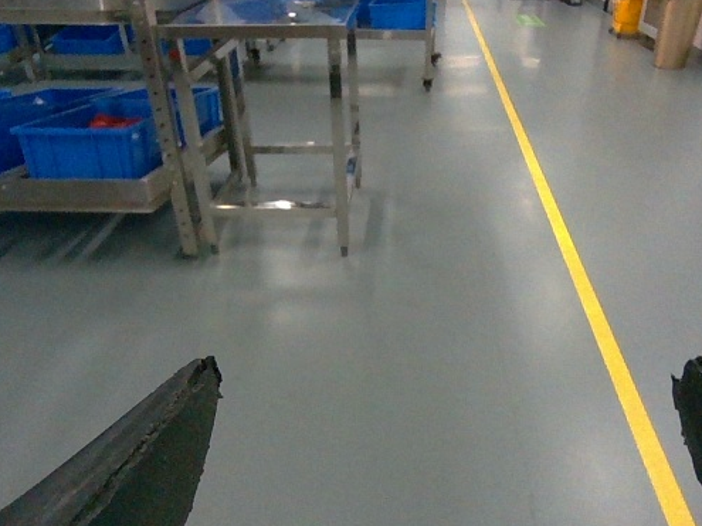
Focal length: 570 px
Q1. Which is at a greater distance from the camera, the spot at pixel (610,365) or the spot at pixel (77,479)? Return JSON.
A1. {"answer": "spot at pixel (610,365)"}

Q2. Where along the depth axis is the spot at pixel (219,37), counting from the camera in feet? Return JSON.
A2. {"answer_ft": 5.4}

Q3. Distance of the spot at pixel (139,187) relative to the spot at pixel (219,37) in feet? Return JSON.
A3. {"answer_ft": 1.7}

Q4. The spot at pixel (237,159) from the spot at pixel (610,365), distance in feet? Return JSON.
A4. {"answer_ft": 5.6}

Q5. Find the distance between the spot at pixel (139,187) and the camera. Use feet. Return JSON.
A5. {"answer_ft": 5.7}

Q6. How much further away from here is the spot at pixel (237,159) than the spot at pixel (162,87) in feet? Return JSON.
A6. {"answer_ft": 2.6}

